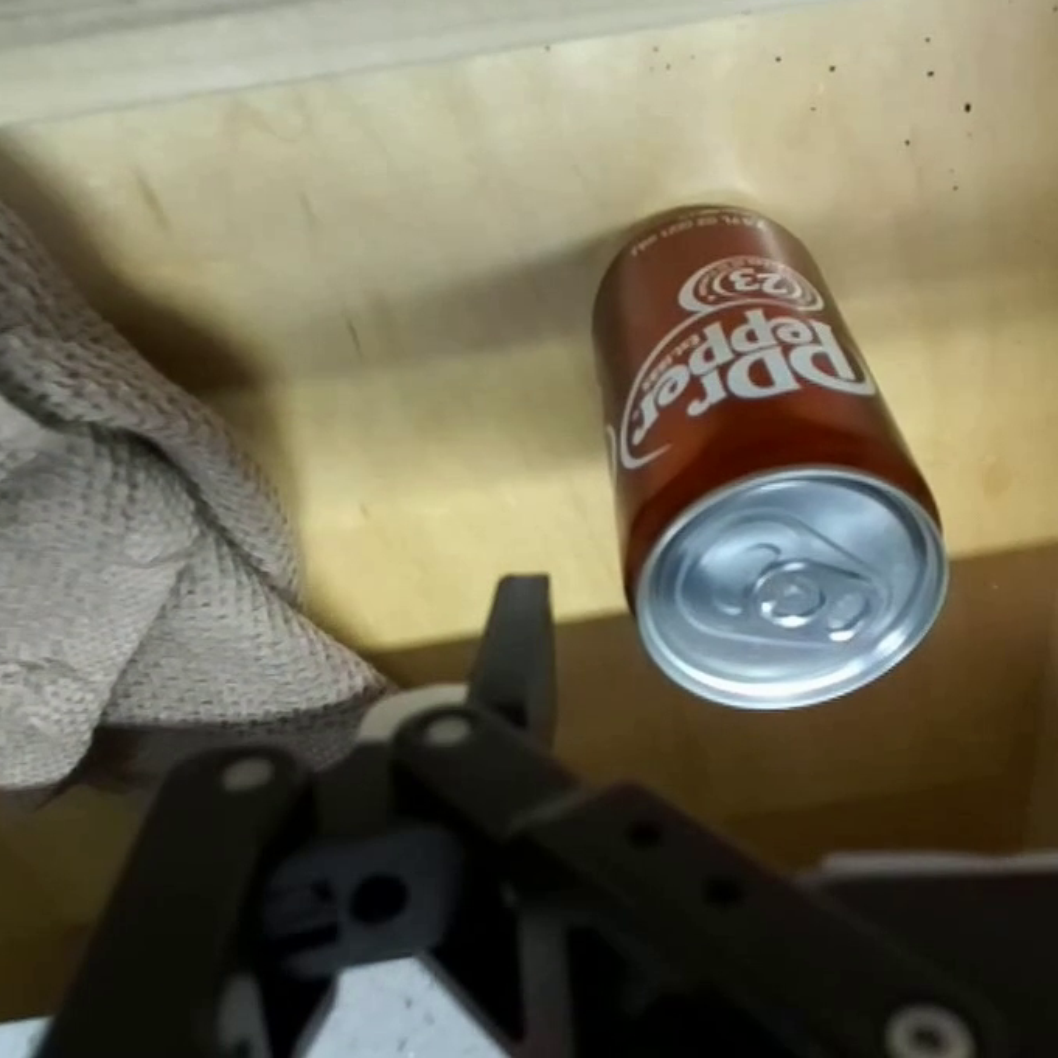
| width (the can at 783,555) | 5.1 cm |
| the gray cloth at 66,539 z distance from camera | 25.5 cm |
